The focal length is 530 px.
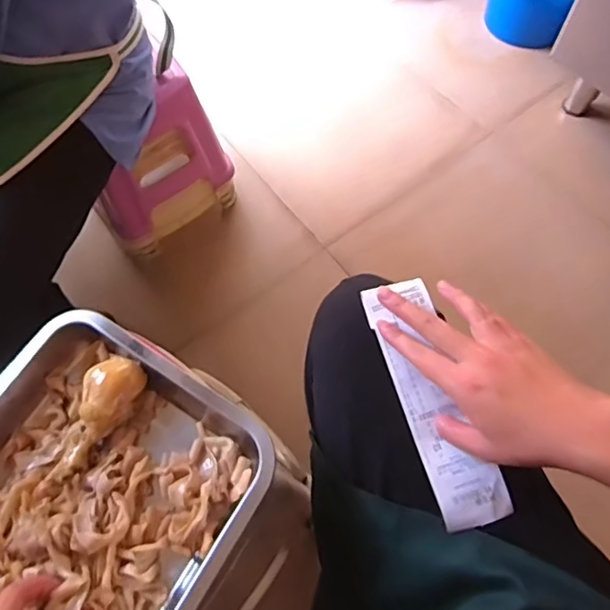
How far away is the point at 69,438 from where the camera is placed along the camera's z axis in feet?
1.679

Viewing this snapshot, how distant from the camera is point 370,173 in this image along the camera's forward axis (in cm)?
120.2

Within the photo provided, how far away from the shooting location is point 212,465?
1.645 ft

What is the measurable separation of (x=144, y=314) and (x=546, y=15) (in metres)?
1.181

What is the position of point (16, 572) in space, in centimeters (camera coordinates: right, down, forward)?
(-23.6, 21.4, 45.8)

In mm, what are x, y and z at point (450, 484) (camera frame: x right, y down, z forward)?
(116, 140, 461)

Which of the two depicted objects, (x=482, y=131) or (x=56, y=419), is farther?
(x=482, y=131)

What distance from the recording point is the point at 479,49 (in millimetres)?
1425

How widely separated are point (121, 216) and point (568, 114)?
101.2 cm

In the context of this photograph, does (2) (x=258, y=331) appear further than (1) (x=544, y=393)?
Yes

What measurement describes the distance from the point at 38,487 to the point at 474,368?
388 millimetres

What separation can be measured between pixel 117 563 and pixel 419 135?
1028 mm

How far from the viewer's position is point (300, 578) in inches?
37.48

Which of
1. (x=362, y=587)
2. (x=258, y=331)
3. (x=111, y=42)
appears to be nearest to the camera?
(x=362, y=587)

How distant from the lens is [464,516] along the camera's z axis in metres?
0.458

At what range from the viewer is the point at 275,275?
115.4cm

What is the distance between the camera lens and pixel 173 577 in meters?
0.485

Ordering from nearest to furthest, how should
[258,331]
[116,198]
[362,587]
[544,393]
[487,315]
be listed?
1. [544,393]
2. [487,315]
3. [362,587]
4. [116,198]
5. [258,331]

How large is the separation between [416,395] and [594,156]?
3.055ft

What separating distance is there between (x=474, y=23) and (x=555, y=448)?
137.3 centimetres

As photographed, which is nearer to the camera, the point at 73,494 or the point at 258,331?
the point at 73,494

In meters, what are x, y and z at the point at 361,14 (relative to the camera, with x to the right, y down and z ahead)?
(0.172, -0.885, 1.526)

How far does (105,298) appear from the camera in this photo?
3.469 ft
